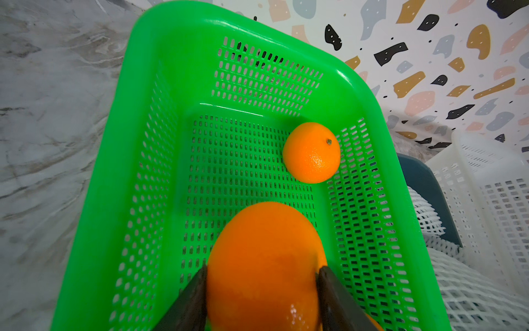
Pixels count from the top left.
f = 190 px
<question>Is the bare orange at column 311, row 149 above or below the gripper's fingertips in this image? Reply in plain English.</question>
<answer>In the image, the bare orange at column 311, row 149 is above the gripper's fingertips.</answer>
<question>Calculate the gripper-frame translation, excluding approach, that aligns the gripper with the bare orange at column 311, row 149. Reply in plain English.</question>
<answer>The alignment correction needed for the bare orange at column 311, row 149 in the end effector's frame is 59 millimetres right and 11 millimetres up.</answer>
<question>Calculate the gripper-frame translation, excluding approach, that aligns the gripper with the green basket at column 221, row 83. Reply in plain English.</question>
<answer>The alignment correction needed for the green basket at column 221, row 83 in the end effector's frame is 47 millimetres left and 76 millimetres up.</answer>
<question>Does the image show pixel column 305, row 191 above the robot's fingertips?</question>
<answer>Yes.</answer>
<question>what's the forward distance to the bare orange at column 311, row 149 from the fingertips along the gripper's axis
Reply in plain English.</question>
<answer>Moving straight along its axis, the tool tip reaches the level of the bare orange at column 311, row 149 after 142 millimetres.</answer>
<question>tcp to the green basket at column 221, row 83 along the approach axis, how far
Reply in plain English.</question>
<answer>The approach depth from the fingertips to the green basket at column 221, row 83 is about 178 millimetres.</answer>
